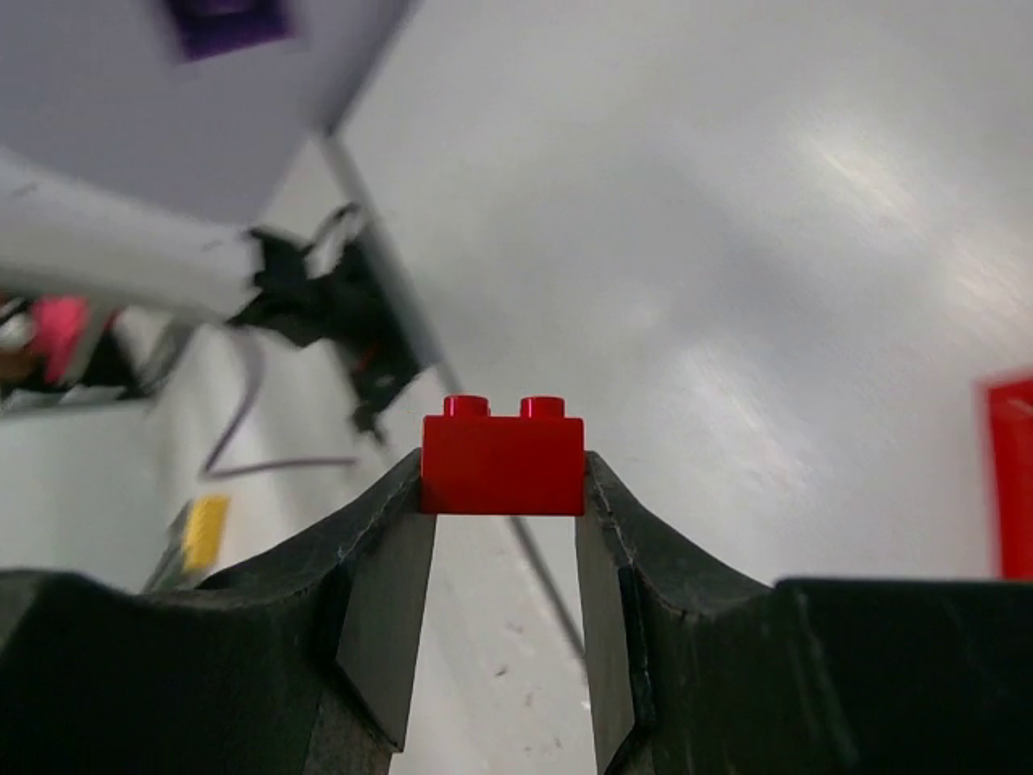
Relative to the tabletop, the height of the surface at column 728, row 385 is 0 mm.
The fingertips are 267 mm off the tabletop.
